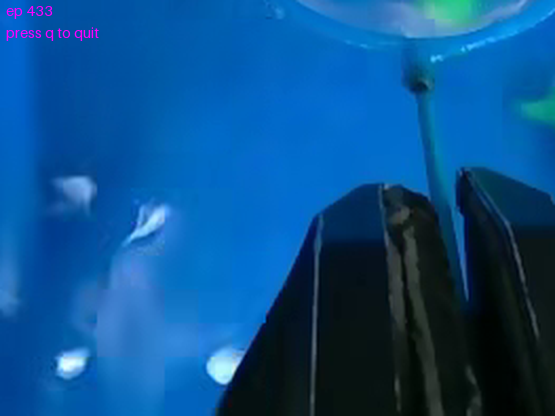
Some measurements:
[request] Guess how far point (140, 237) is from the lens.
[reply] About 6.8 in.
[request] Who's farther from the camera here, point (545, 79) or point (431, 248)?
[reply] My answer is point (545, 79).
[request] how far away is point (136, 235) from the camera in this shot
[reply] 6.7 in, roughly.
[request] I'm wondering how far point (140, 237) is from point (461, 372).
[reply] Somewhere around 4.5 in.
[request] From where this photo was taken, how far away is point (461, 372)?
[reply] Its depth is about 2.6 in.
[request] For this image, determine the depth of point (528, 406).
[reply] The depth is 2.4 in.
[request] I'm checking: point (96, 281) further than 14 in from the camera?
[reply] no
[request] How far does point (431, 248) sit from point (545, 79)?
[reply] Straight line: 6.0 in.
